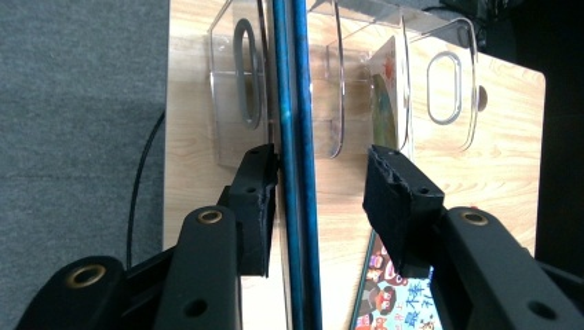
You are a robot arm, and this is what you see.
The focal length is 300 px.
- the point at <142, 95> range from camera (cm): 86.5
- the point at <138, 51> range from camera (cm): 85.6
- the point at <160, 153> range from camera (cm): 89.5
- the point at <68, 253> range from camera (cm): 80.0
